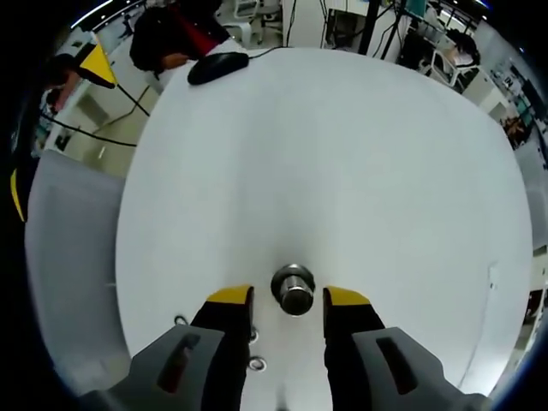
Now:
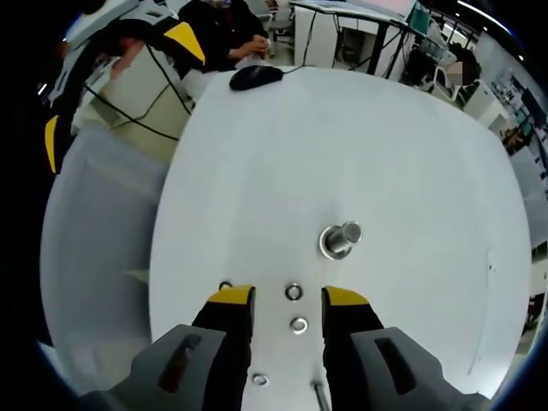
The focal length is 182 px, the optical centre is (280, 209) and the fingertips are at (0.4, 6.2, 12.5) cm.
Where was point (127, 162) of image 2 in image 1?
[85, 180]
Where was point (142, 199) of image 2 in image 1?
[105, 214]
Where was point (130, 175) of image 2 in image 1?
[90, 192]
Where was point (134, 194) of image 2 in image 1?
[96, 210]
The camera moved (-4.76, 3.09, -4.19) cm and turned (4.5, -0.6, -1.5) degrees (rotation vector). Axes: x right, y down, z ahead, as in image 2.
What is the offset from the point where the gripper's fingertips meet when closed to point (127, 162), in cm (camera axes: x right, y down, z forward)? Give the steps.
Match in image 1: (85, 180)
Lens distortion: too large to triangulate
Depth ≈ 18.1 cm
Right of the camera ≈ -21.4 cm
Down from the camera ≈ -6.7 cm
Offset = (right, down, depth) − fingertips = (-21.4, -6.7, 18.1) − (0.4, 6.2, 12.5) = (-21.8, -12.9, 5.6) cm
Would the fingertips close on that exact spot? no
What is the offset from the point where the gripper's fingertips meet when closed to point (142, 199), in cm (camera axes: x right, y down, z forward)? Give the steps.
Match in image 1: (105, 214)
Lens distortion: too large to triangulate
Depth ≈ 21.1 cm
Right of the camera ≈ -20.1 cm
Down from the camera ≈ -1.5 cm
Offset = (right, down, depth) − fingertips = (-20.1, -1.5, 21.1) − (0.4, 6.2, 12.5) = (-20.5, -7.7, 8.6) cm
Would the fingertips close on that exact spot? no
